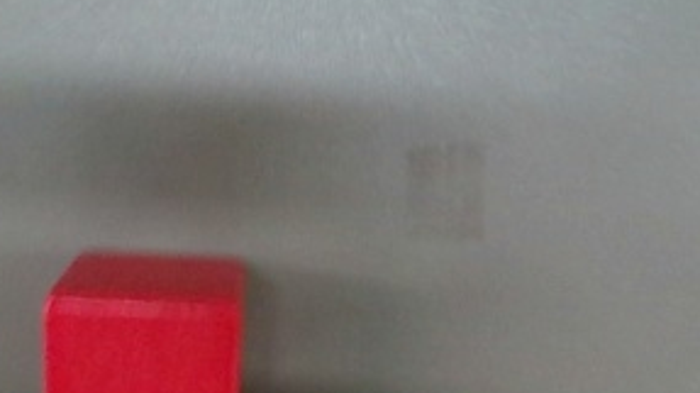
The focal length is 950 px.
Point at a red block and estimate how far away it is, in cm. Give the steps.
Location: (142, 367)
Opposite edges: (43, 364), (240, 371)
Apparent span = √((240 − 43)² + (371 − 364)²) = 197 px
Actual span ≈ 5.1 cm
Depth = focal length × actual span / apparent span = 950 × 5.1 / 197 = 24.6 cm
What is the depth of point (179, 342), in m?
0.24
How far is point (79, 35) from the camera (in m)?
0.26
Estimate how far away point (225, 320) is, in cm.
24.1
